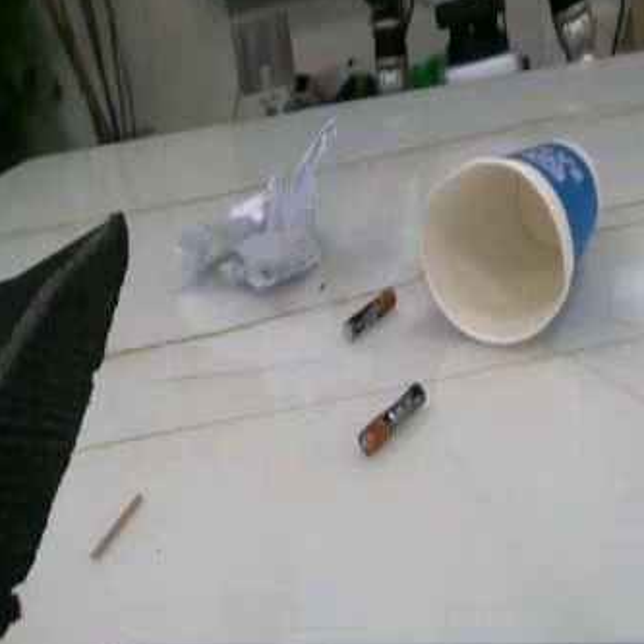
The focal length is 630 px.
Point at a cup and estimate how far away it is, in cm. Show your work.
Location: (511, 223)
Edges: (422, 242), (588, 242)
Size in pixels = 588 - 422 = 166 px
True size ≈ 9.9 cm
Distance from the camera = focal length × true size / size in pixels = 630 × 9.9 / 166 = 37.6 cm
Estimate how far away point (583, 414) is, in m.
0.308
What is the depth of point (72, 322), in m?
0.101
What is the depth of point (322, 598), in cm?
26.0
